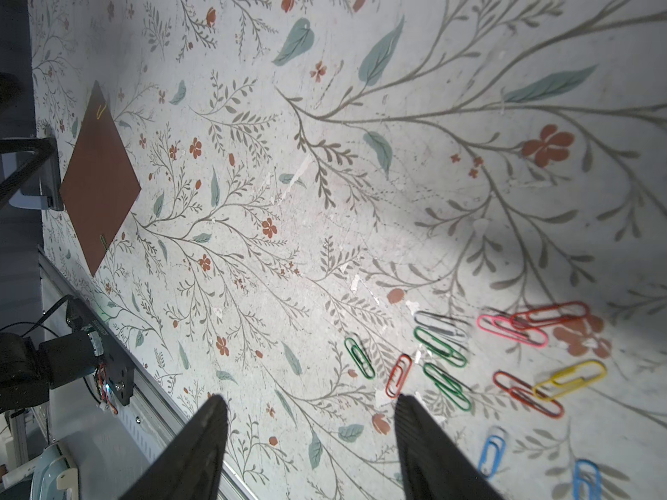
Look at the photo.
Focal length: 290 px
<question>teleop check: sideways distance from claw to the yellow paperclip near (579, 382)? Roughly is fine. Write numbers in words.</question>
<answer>Right by eleven centimetres</answer>
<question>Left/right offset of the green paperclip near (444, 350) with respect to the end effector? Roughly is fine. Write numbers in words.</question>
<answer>Right by seven centimetres</answer>
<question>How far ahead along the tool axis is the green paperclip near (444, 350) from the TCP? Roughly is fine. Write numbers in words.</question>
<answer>Five centimetres</answer>
